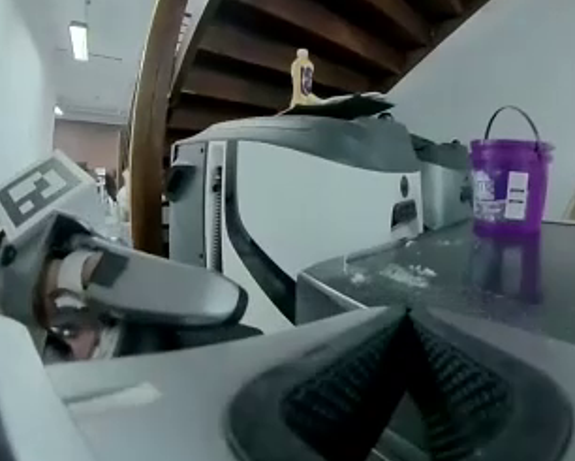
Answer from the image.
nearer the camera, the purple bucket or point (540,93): the purple bucket
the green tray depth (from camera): not in this picture
